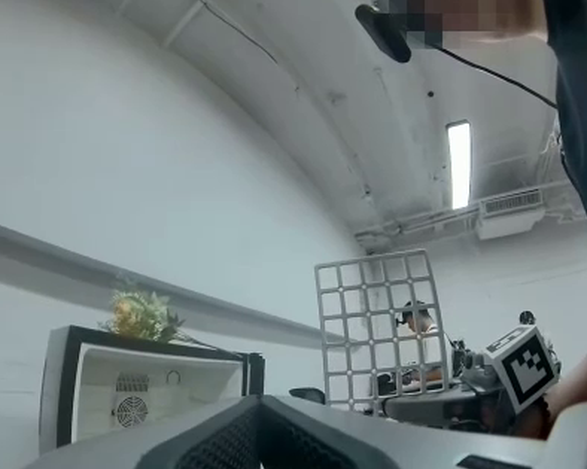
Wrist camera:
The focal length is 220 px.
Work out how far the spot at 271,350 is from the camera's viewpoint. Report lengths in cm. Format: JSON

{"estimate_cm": 131.8}

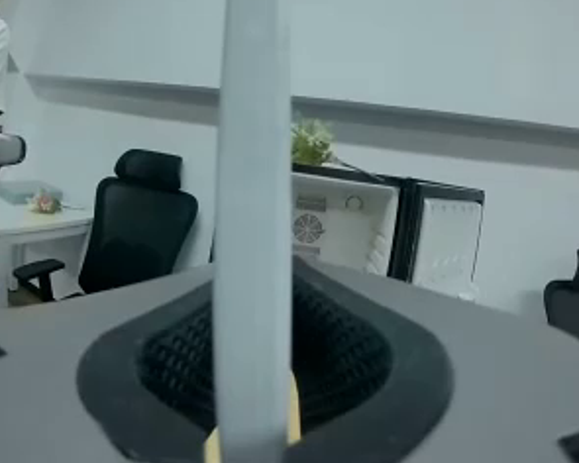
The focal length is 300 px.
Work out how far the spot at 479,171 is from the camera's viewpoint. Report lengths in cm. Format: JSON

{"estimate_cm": 104.7}

